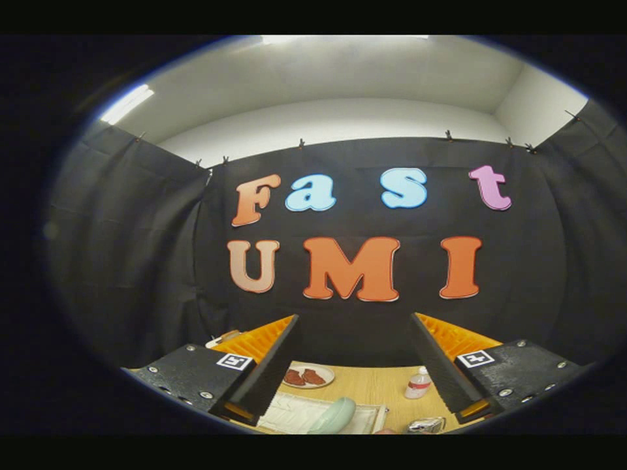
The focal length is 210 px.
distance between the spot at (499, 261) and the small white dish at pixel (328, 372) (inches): 32
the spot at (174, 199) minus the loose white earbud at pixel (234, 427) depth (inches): Loose white earbud not visible
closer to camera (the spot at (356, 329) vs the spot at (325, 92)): spot at (356, 329)
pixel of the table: (376, 388)
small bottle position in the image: (417, 384)
